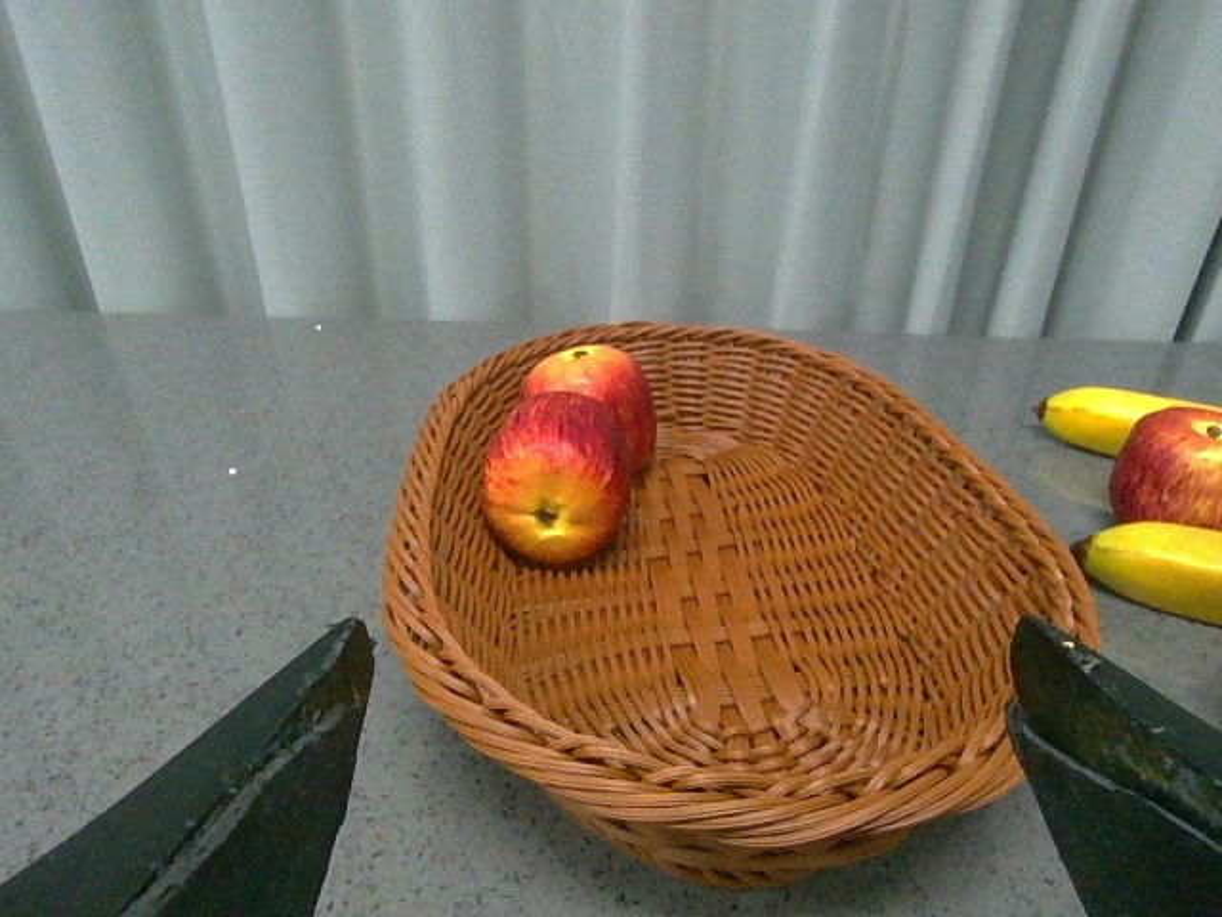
- If the yellow banana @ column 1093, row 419 gets towed away from the middle of the image, which side goes last, right or left?
- Left.
- Which side should I shove the yellow banana from, left or right, so it slides out of the frame across the more distant side edge?
- Right.
- For a time-of-flight sensor at the lens, would the apple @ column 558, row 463 or the yellow banana return its echo later? Answer the apple or the yellow banana.
- The yellow banana.
- Sorting objects by depth in ascending order, with depth measured from the camera, which comes last, the yellow banana or the apple?
- The yellow banana.
